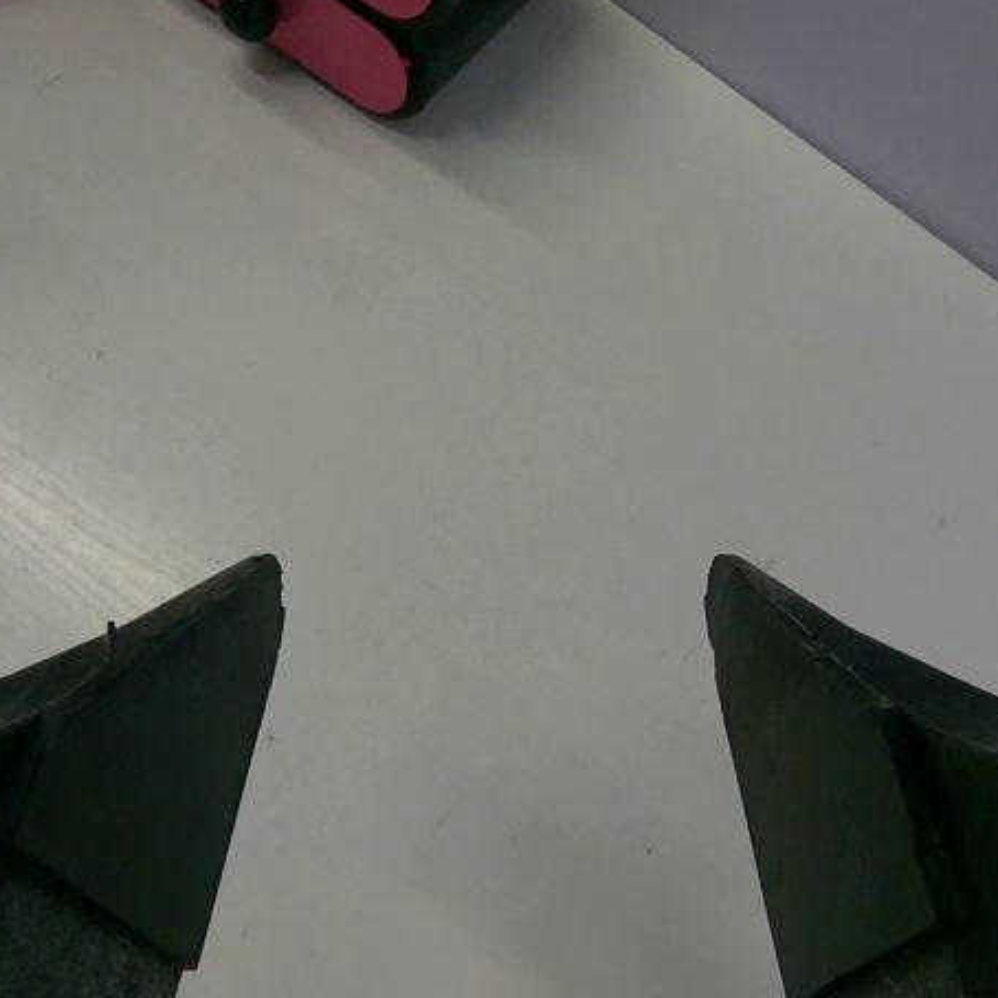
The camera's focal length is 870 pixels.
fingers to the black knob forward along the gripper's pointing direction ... 0.373 metres
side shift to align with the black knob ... left 0.136 metres
